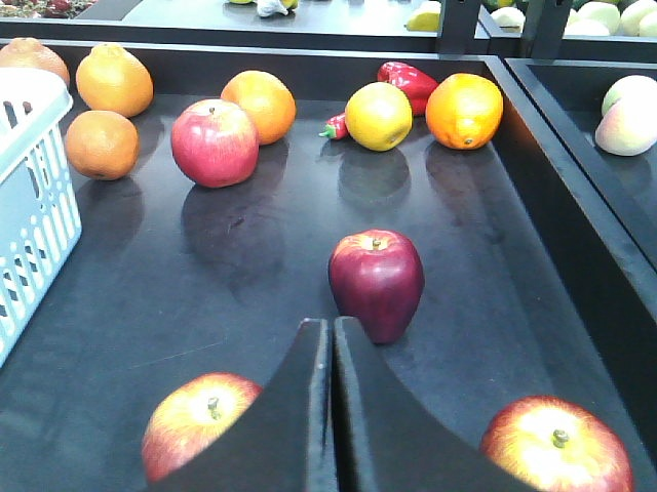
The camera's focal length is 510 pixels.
Query: Is the spot at pixel (138, 166) further back in the scene than the spot at pixel (411, 258)? Answer yes or no.
Result: yes
Query: Of the spot at pixel (261, 418) and the spot at pixel (60, 195), which lies nearer to the camera? Use a full sentence.
Result: For the spot at pixel (261, 418) versus the spot at pixel (60, 195), closer to the camera is the spot at pixel (261, 418).
Query: What is the distance between the camera and the spot at pixel (524, 245)? Use a full sentence.
Result: The depth at the spot at pixel (524, 245) is 0.493 m.
Query: Is the camera closer to the spot at pixel (331, 305) than to the spot at pixel (278, 170)? Answer yes or no.
Result: yes
